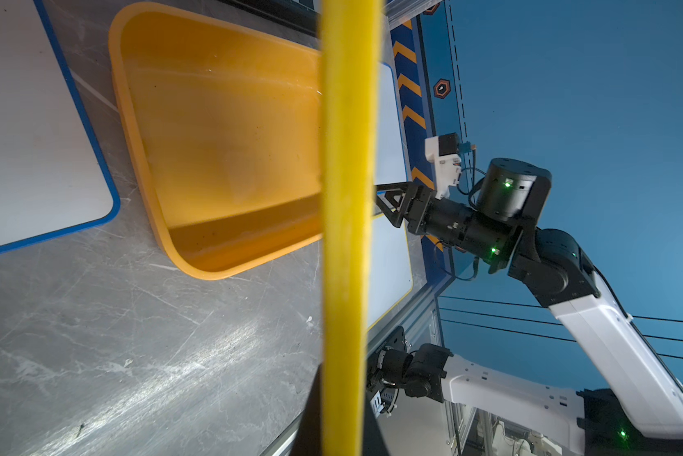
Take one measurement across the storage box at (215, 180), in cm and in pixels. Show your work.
True size ≈ 25.2 cm
Endpoints: (215, 19), (215, 279)
Size in pixels = 279 - 19 = 260 px
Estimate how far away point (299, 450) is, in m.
0.060
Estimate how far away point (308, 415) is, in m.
0.069
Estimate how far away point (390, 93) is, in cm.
70.3
